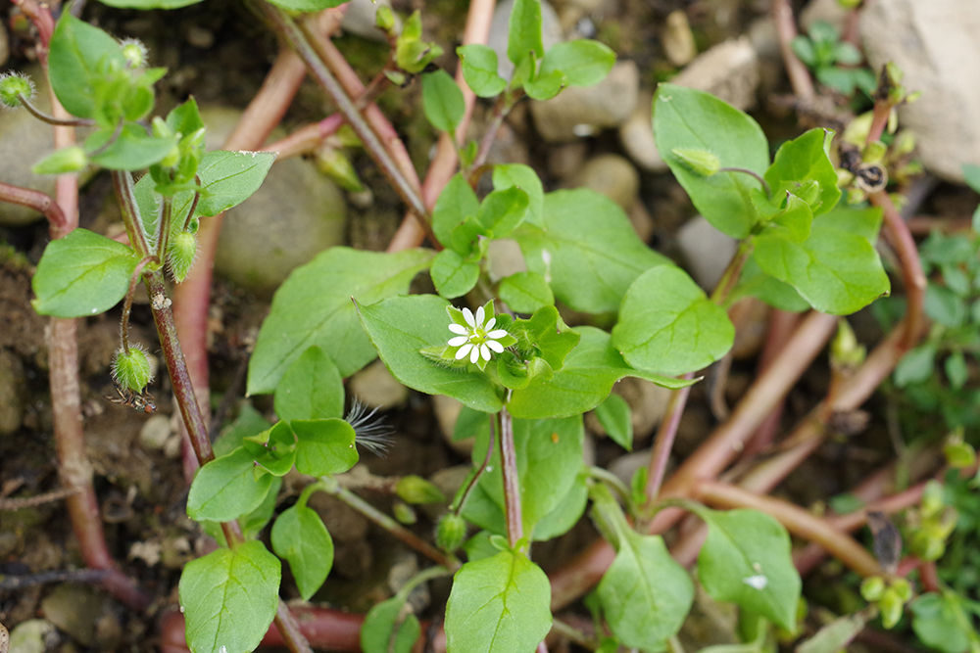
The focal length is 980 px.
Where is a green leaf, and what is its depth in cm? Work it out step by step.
Position in the image: (328, 309)
Endpoints: (248, 378), (430, 251)
Span in pixels = √((430 - 248)² + (378 - 251)²) = 222 px
Physical span ≈ 3.4 cm
Depth = focal length × physical span / span in pixels = 980 × 3.4 / 222 = 15.0 cm
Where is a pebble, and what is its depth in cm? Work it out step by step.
Position in the image: (275, 218)
Endpoints: (238, 111), (285, 277)
Span in pixels = √((285 - 238)² + (277 - 111)²) = 173 px
Physical span ≈ 3.1 cm
Depth = focal length × physical span / span in pixels = 980 × 3.1 / 173 = 17.6 cm
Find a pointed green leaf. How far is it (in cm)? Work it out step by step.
Position in the image: (580, 380)
Endpoints: (508, 407), (694, 382)
Span in pixels = √((694 - 508)² + (407 - 382)²) = 188 px
Physical span ≈ 2.5 cm
Depth = focal length × physical span / span in pixels = 980 × 2.5 / 188 = 13.0 cm
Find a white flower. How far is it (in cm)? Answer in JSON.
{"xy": [476, 336], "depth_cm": 12.5}
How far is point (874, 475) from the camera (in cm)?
20.1
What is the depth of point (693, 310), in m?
0.142
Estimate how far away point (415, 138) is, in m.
0.188
